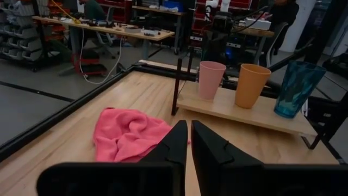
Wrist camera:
A gripper closing on the orange cup at pixel [251, 85] needs an opening of about 72 mm.
A gripper closing on the pink cup at pixel [211, 79] needs an opening of about 69 mm.
The true length of the orange cup at pixel [251, 85], not its pixel size, is 137 mm.
Judging from the image, the pink cup at pixel [211, 79] is about 126 mm long.
